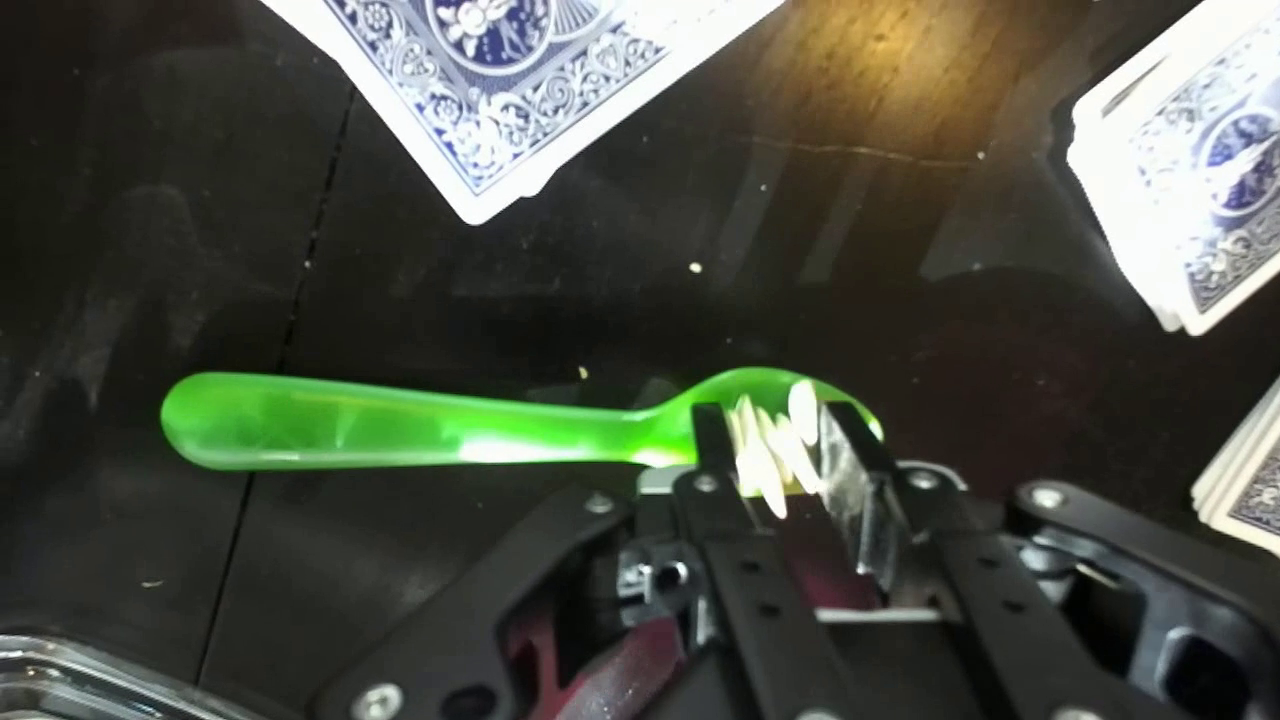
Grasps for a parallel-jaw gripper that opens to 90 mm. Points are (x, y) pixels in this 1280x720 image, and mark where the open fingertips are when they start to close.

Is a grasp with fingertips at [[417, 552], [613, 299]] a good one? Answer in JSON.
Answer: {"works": true}

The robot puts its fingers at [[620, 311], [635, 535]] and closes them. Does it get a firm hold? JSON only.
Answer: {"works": false, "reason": "slips"}

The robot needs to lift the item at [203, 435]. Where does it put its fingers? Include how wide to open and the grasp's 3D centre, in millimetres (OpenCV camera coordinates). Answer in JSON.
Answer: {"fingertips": [[433, 336], [436, 498]], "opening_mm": 40, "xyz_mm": [-48, 12, 167]}

